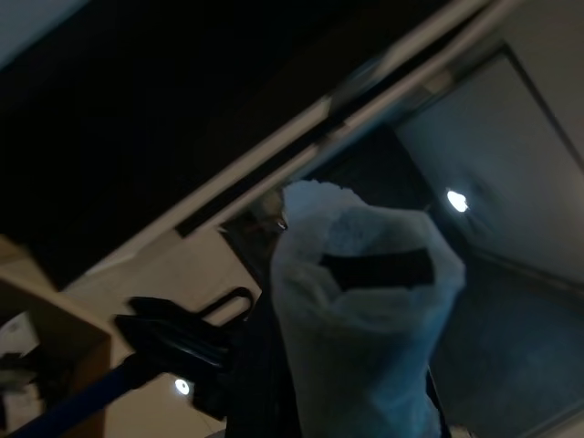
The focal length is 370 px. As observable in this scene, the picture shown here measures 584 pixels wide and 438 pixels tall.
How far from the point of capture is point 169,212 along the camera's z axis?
985mm

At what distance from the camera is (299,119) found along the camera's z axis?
0.975 meters
